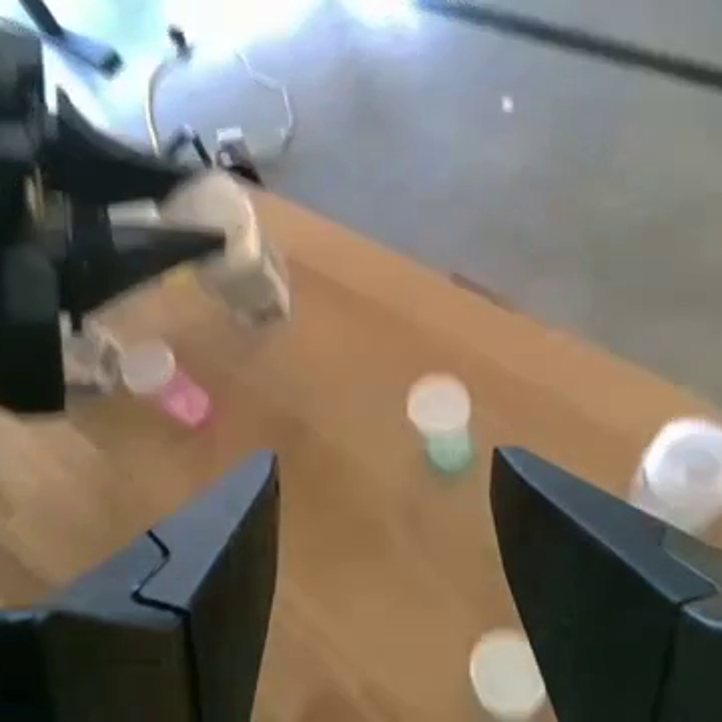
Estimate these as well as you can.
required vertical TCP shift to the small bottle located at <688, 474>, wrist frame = down 0.07 meters
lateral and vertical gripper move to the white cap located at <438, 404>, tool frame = right 0.03 meters, then down 0.06 meters
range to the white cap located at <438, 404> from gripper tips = 0.17 meters
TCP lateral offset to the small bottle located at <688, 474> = right 0.12 meters
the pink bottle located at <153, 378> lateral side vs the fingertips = left
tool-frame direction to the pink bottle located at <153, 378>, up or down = down
